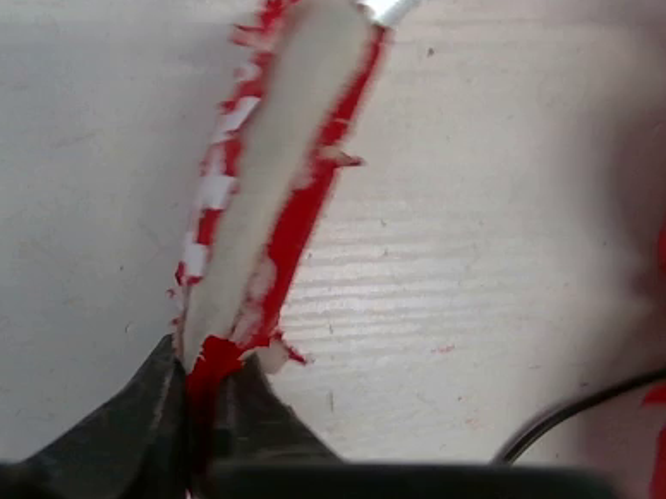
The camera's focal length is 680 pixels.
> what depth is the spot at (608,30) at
Approx. 156 mm
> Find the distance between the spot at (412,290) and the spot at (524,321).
Approx. 30 mm
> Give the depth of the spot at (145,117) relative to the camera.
Approx. 133 mm
